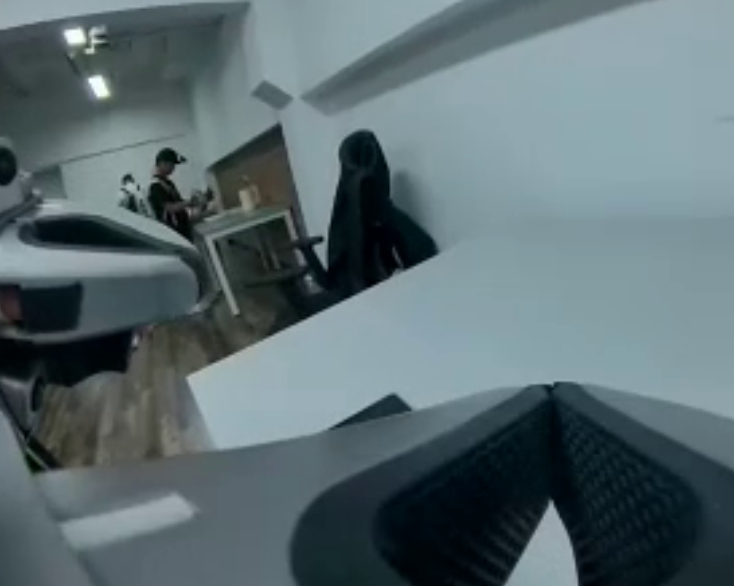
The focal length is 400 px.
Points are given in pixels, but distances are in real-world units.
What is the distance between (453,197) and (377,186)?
34.6 cm

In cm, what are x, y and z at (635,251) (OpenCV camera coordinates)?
(55.4, -6.8, 72.5)

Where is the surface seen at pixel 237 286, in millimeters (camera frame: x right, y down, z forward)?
(-1494, -51, 5116)

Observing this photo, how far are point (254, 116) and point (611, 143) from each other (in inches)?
147.10

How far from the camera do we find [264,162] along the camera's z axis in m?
4.40

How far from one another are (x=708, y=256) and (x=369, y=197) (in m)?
1.43

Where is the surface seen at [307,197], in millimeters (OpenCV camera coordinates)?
(-430, -646, 2963)

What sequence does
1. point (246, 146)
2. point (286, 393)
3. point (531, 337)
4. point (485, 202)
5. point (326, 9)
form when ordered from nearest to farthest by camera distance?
point (531, 337) → point (286, 393) → point (485, 202) → point (326, 9) → point (246, 146)

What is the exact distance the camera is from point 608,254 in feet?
2.50

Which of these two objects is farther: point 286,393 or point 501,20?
point 501,20

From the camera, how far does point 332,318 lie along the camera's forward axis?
0.97m

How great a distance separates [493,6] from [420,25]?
291 mm

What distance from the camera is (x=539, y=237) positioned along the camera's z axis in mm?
1020

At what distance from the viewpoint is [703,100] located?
24.96 inches

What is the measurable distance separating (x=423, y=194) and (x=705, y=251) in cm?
144.8

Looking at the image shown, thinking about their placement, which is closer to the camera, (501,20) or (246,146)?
(501,20)

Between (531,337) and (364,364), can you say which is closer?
(531,337)

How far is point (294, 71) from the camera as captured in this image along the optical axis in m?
2.52

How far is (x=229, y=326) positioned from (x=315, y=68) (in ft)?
8.03

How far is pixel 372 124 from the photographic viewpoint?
6.953ft

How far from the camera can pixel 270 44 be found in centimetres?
244.3

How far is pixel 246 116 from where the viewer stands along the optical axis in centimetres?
418.3

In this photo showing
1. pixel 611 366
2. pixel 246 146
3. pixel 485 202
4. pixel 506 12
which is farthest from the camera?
pixel 246 146
